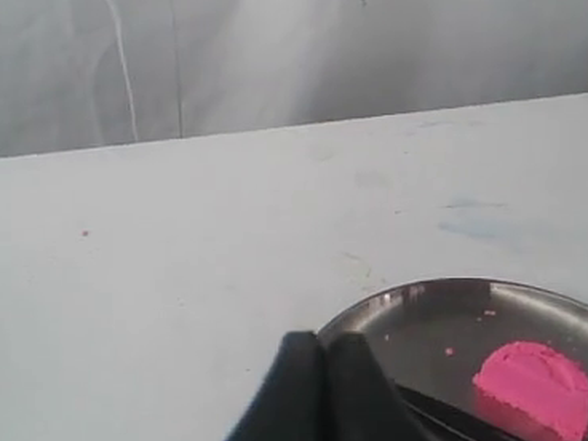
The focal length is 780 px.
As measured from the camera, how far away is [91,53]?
811 millimetres

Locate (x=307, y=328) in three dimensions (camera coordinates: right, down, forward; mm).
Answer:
(10, 75, 554)

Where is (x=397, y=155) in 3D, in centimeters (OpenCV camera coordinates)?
(10.0, -6.3, 75.8)

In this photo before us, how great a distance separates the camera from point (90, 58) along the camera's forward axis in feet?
2.670

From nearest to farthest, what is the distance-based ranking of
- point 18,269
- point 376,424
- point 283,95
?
1. point 376,424
2. point 18,269
3. point 283,95

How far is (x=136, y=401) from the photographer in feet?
1.638

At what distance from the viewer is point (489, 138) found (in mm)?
780

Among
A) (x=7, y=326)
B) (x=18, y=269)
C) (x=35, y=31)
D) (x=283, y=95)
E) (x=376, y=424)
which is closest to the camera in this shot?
(x=376, y=424)

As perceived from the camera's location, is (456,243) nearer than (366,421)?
No

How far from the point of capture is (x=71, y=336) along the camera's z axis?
54.6 cm

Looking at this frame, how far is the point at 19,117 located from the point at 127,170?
18.1 centimetres

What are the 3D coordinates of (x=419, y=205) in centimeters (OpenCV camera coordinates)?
(10.9, -1.3, 67.8)

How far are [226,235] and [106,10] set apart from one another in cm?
29.8

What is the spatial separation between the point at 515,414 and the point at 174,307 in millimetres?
244

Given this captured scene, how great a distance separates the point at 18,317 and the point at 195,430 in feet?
0.542

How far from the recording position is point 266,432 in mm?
88

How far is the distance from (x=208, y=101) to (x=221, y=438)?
47.7 cm

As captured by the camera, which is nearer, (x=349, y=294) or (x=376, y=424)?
(x=376, y=424)

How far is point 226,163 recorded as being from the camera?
74.0cm

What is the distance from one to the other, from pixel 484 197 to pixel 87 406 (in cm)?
36.5

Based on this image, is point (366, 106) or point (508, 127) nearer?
point (508, 127)

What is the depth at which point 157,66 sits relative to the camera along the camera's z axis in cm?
83.5

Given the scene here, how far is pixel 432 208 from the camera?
66.9 centimetres
